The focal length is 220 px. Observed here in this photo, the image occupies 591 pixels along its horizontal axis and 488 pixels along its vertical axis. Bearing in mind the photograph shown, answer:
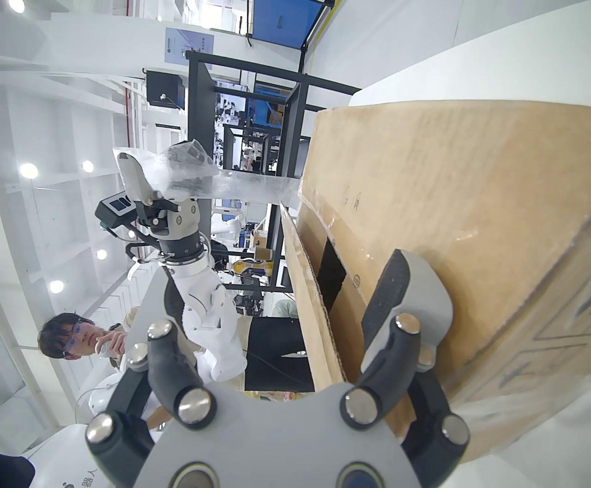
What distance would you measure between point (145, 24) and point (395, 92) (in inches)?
133.12

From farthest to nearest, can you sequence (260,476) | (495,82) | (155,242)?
(155,242) > (495,82) > (260,476)

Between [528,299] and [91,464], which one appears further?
[91,464]

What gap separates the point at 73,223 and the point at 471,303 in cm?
526.1

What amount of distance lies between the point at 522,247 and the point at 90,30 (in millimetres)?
3923

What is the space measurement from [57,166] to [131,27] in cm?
243.1

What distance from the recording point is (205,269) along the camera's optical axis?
348 millimetres

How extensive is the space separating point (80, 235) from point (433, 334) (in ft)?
17.590

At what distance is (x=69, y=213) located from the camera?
351.8cm

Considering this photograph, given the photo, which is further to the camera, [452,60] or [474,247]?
[452,60]

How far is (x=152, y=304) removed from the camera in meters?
0.092

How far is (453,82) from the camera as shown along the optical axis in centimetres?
27.1

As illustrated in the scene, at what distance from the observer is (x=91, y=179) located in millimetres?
3886

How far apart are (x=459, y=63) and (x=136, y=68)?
3442mm

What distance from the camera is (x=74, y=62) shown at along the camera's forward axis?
223.2cm

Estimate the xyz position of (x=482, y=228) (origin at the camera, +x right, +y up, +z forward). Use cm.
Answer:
(7.6, 0.5, 8.9)

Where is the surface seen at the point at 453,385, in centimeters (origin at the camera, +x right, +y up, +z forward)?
(6.5, -6.0, 9.0)

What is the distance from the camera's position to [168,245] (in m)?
0.299

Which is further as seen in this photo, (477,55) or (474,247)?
(477,55)

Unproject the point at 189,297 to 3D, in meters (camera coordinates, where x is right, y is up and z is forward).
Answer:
(-0.160, -0.088, 0.337)

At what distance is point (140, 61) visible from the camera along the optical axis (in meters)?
2.380

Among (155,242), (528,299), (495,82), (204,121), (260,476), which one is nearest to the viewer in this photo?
(260,476)

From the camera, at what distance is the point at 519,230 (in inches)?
3.00
